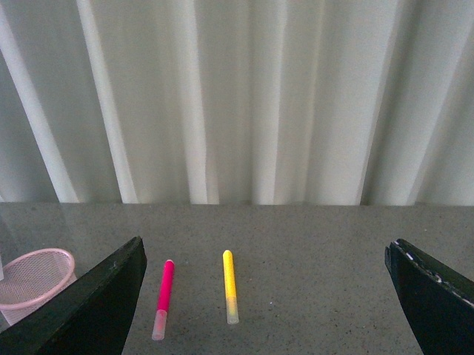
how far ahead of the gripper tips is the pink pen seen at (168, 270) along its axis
Roughly 10.0 inches
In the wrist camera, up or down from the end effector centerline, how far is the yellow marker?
Down by 11.1 inches
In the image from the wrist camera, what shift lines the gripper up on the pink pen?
Left by 4.6 inches, down by 11.2 inches
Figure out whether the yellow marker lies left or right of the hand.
Left
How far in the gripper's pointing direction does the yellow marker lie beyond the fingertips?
Roughly 9.2 inches
